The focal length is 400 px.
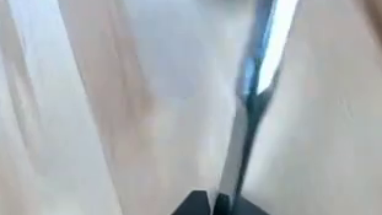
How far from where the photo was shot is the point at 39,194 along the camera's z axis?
0.149 m

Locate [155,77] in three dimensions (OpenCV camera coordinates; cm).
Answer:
(-1.1, -0.9, 12.0)

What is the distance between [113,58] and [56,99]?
3.1 cm

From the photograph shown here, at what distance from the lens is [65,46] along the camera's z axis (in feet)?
0.473

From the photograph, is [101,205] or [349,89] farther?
[101,205]

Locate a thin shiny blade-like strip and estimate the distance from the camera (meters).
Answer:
(256, 66), 0.103 meters

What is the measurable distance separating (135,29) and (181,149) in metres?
0.040

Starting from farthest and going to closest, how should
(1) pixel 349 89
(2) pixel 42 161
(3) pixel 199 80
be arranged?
(2) pixel 42 161 > (3) pixel 199 80 > (1) pixel 349 89

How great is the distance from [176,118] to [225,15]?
1.23 inches

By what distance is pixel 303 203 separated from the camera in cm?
9.5

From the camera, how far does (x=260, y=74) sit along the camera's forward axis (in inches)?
4.02

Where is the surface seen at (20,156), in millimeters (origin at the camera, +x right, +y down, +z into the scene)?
(-69, 20, 157)

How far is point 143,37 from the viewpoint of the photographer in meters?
0.124

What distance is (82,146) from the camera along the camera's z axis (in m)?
0.136

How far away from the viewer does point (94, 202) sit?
132mm

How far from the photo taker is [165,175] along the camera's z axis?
116mm

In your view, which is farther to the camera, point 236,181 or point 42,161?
point 42,161

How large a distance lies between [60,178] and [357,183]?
0.100m
